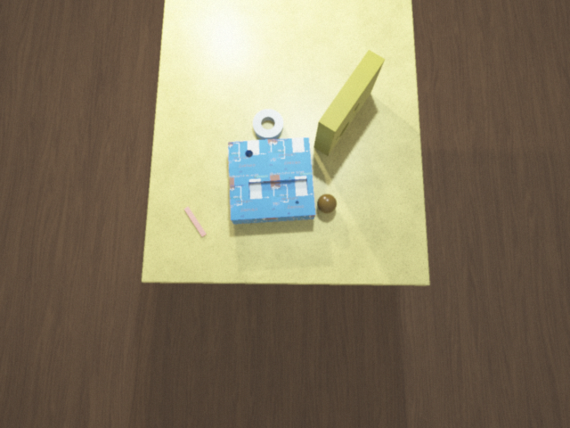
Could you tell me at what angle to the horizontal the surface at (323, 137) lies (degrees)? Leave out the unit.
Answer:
90
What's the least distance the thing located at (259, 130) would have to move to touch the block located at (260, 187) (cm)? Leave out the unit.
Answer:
1.6
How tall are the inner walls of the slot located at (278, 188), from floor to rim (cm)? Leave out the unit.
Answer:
0.9
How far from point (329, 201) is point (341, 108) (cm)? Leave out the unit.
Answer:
18.9
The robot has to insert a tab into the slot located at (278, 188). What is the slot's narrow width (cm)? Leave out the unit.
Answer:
3.4
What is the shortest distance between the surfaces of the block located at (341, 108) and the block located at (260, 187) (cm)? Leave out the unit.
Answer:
1.2
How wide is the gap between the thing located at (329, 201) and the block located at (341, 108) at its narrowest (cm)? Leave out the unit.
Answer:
9.4
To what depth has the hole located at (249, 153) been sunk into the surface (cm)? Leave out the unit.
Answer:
2.3
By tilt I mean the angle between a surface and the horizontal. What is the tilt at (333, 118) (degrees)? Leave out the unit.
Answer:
0
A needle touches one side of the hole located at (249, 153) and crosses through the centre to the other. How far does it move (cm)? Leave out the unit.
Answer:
1.8
